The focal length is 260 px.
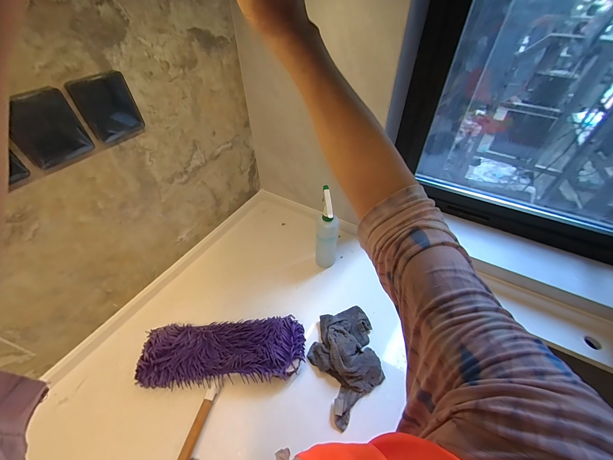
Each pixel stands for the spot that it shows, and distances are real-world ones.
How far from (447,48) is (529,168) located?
207.4 centimetres

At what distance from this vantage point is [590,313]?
0.65 m

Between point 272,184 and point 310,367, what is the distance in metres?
0.67

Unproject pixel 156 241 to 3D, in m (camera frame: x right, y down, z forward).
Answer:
(-0.420, 0.032, 0.726)

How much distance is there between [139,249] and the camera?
687 mm

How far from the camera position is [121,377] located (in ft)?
2.04

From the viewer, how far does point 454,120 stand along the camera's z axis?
173.7cm

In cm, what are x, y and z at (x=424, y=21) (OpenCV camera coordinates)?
(27.5, -48.6, 60.6)

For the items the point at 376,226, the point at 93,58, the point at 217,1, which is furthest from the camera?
the point at 217,1

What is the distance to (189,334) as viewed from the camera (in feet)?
2.14

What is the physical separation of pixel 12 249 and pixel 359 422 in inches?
28.92

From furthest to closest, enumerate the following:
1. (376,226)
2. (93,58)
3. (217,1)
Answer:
(217,1) > (93,58) > (376,226)

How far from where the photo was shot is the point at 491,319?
0.20 meters

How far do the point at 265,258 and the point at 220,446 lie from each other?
488 mm

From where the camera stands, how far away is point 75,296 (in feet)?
1.92

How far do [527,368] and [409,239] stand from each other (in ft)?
0.42

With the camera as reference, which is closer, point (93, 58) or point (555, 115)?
point (93, 58)

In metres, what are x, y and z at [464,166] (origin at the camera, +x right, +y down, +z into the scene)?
(1.515, -0.605, 2.493)

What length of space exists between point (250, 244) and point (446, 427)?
0.79 m

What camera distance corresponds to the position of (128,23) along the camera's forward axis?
1.619 ft

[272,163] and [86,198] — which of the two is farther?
[272,163]

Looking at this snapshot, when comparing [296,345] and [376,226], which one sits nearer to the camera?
[376,226]

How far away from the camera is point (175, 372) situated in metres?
0.58
